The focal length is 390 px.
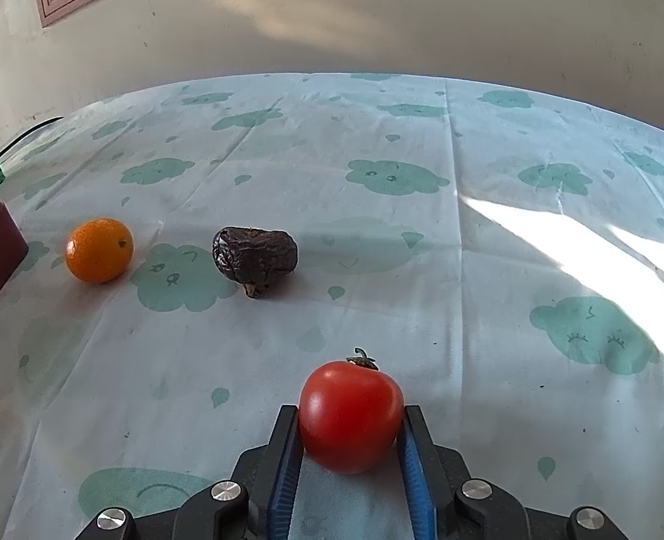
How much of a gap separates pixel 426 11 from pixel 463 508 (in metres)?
0.67

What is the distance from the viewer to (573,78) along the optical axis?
500mm

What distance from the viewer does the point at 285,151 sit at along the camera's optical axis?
280 mm

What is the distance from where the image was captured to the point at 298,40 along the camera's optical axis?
60.3 cm

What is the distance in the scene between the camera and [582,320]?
0.15m

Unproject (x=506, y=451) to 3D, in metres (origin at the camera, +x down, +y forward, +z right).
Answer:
(0.061, 0.112, 0.060)

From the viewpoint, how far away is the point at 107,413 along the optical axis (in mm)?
132

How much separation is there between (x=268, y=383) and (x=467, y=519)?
9.2 cm

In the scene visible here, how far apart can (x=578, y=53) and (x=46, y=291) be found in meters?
0.74

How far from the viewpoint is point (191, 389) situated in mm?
139

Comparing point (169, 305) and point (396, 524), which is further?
point (169, 305)

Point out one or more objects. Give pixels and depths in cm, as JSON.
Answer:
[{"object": "red tomato", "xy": [351, 416], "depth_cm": 9.9}, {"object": "dark shrivelled fruit", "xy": [255, 258], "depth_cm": 15.8}]

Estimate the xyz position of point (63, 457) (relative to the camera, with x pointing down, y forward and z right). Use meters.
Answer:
(0.072, 0.116, -0.112)

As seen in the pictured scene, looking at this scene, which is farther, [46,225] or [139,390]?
[46,225]

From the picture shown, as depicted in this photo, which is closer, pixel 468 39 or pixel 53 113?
pixel 468 39

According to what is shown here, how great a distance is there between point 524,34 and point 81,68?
949 mm

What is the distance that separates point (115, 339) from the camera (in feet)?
0.52

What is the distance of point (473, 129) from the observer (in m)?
0.30
